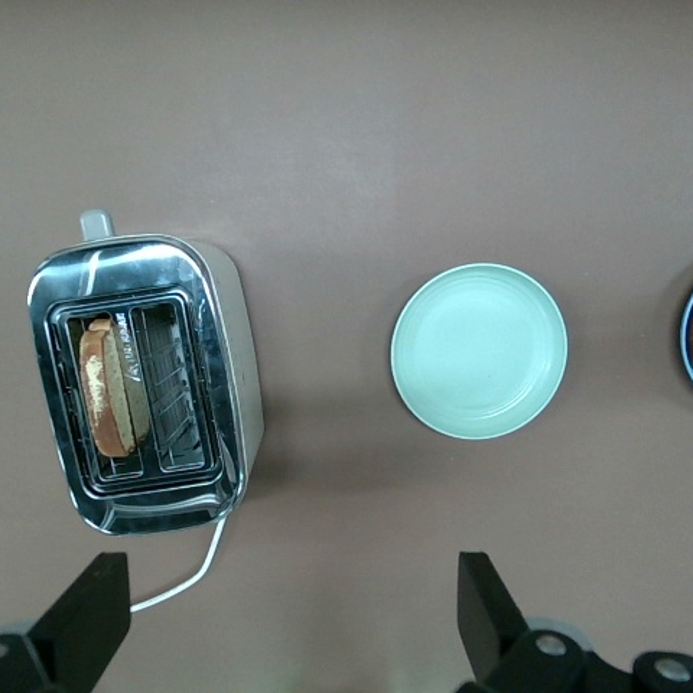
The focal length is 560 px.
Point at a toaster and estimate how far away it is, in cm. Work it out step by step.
Location: (168, 292)
Edge pixels: (124, 236), (177, 528)
Apparent size = sqrt((177 - 124)**2 + (528 - 236)**2) = 297 px
Actual size ~ 24.6 cm
Distance from the camera = focal length * actual size / apparent size = 560 * 24.6 / 297 = 46.4 cm
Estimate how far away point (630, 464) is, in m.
0.67
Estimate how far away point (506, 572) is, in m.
0.69
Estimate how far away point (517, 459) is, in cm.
66.5
